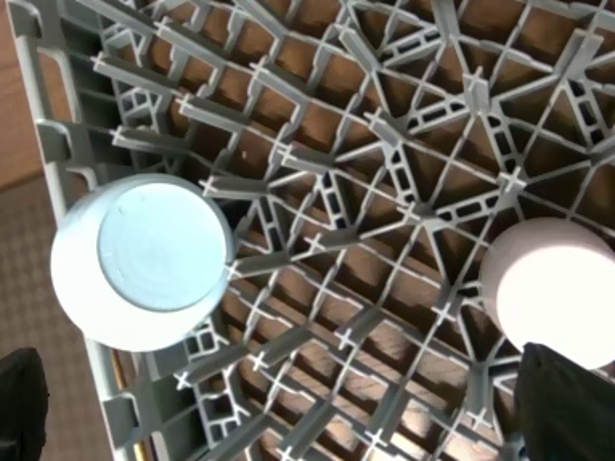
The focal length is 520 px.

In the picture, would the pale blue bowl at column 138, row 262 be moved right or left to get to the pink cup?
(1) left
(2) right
2

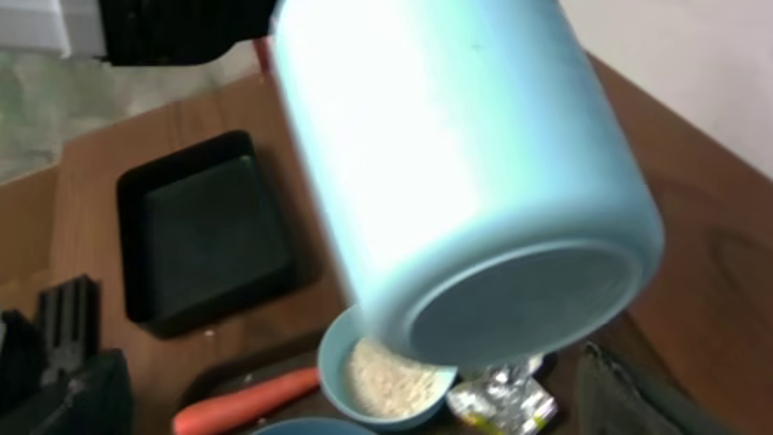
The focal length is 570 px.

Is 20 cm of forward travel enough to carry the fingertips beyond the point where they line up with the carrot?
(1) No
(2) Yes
1

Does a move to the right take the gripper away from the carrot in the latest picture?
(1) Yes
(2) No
1

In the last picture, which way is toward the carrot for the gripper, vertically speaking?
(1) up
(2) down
2

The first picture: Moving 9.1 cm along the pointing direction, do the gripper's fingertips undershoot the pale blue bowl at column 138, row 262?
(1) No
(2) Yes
2

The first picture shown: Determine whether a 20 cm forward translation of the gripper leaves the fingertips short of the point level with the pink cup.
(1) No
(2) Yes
1

